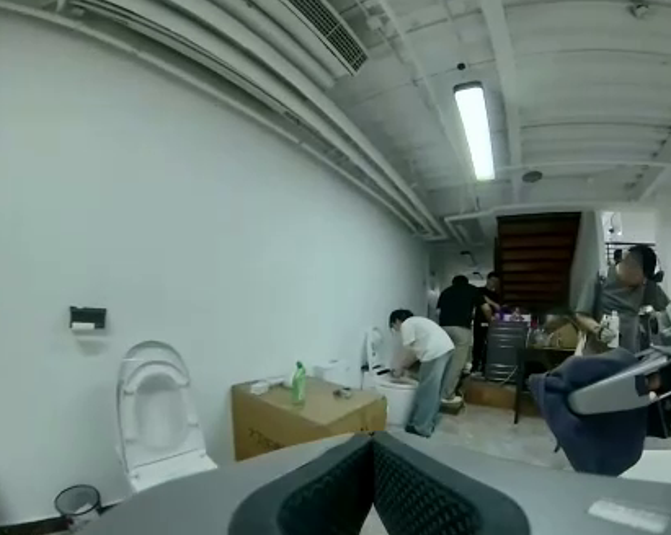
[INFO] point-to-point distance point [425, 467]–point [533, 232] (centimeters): 421
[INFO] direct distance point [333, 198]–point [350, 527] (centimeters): 239
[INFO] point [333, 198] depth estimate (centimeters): 233
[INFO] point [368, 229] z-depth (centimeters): 276
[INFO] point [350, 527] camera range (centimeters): 6
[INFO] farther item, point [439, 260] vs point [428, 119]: point [439, 260]
